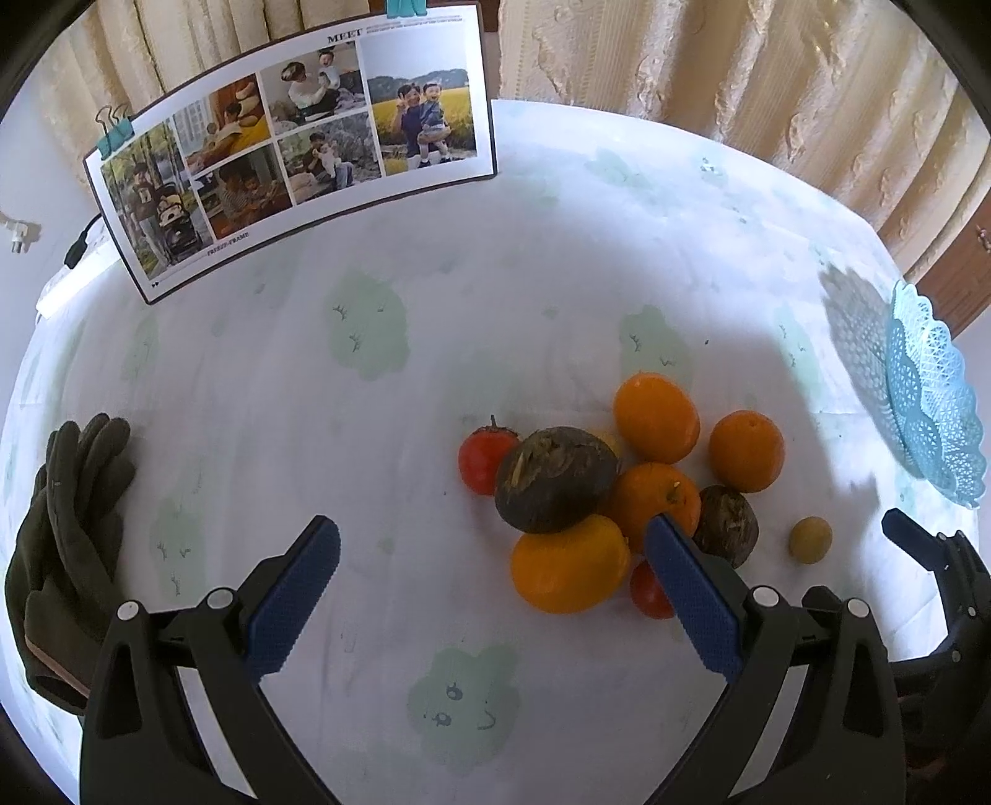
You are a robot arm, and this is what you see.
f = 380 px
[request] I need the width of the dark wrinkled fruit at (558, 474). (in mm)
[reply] About 42 millimetres.
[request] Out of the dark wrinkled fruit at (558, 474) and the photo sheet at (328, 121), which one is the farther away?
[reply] The photo sheet.
